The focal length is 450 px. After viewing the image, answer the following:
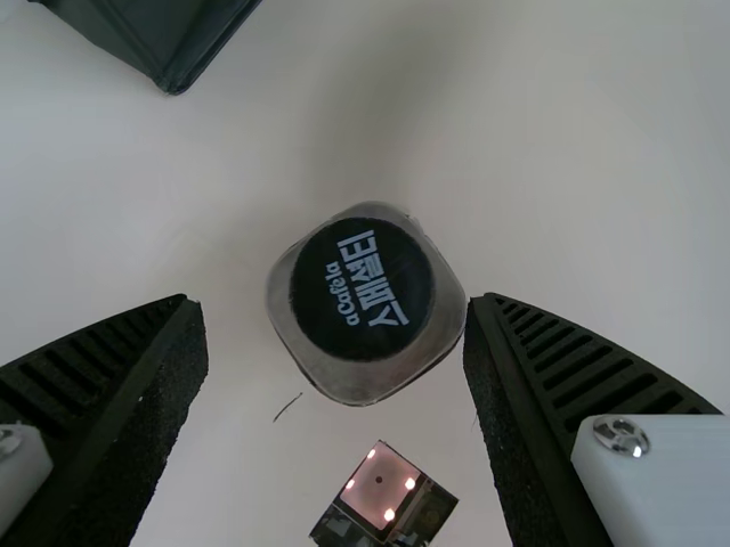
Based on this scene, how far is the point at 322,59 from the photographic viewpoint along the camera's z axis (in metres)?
0.298

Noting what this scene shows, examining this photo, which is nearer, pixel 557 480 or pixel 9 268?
pixel 557 480

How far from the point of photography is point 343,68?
297 mm

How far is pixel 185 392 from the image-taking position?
0.106 m

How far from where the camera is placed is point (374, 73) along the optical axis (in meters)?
0.297

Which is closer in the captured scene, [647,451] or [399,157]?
[647,451]

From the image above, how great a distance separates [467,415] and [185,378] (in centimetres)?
20.3

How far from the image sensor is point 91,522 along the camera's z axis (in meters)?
0.066

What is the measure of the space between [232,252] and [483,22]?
22.9 centimetres

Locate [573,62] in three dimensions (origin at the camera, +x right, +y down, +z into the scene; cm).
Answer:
(14.0, -13.8, 29.6)

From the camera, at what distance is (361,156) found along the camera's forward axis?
28.9cm

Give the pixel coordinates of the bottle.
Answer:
(363, 300)

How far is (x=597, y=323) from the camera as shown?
27.4 cm

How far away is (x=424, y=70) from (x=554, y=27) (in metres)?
0.094

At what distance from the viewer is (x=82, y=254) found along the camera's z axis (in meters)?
0.282

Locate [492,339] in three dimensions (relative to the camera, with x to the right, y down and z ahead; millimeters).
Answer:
(29, 16, 100)

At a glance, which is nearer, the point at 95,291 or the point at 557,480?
the point at 557,480

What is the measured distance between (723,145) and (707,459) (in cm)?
31.2
